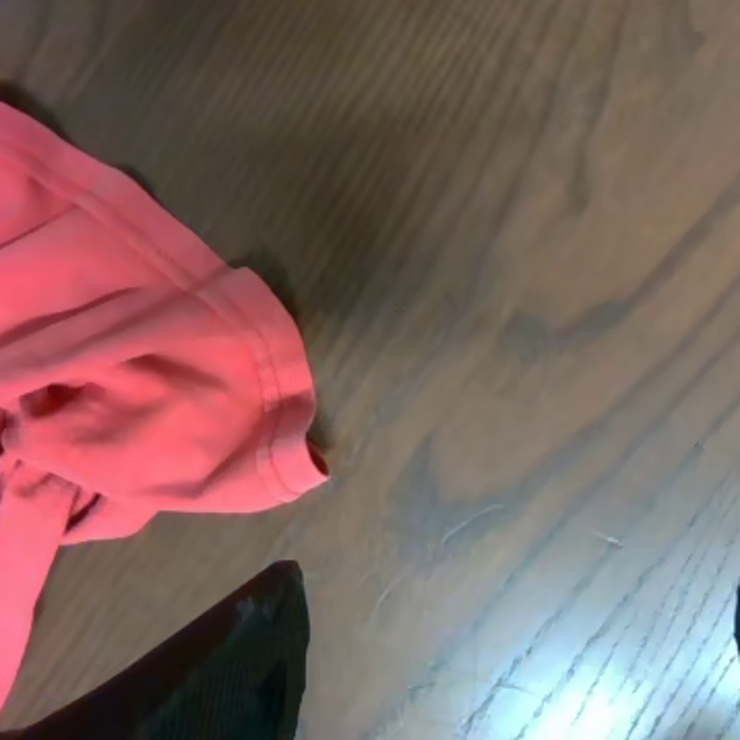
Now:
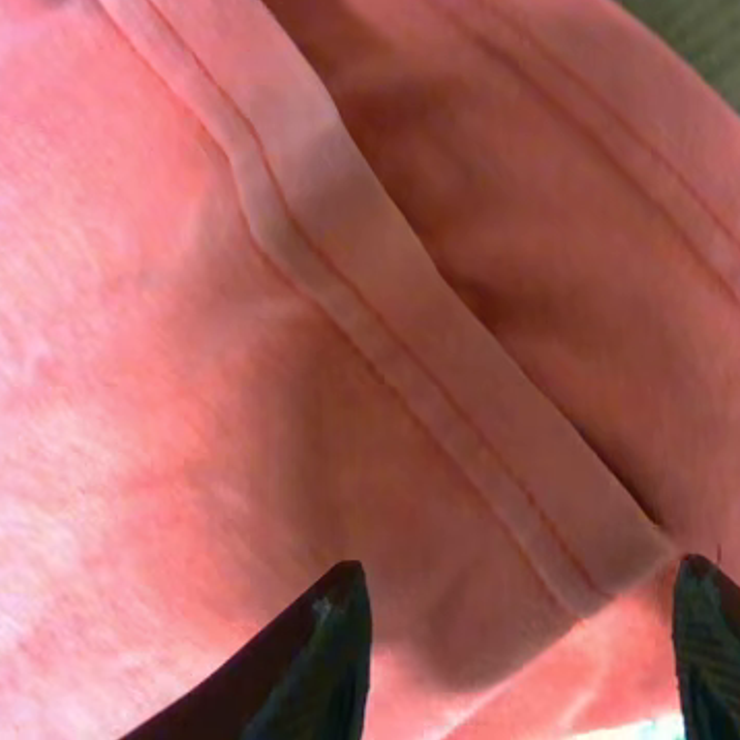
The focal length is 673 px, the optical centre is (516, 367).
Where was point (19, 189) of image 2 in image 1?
out of view
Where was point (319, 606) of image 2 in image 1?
on the gripper
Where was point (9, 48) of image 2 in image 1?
out of view
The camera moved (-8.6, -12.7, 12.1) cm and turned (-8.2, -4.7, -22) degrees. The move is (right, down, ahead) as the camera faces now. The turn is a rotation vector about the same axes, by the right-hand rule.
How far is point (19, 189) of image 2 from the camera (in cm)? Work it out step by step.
Match in image 1: out of view, so can't triangulate
Depth: about 10.7 cm
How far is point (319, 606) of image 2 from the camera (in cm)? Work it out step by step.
Match in image 1: it moves with the camera, so can't triangulate
Depth: about 7.7 cm
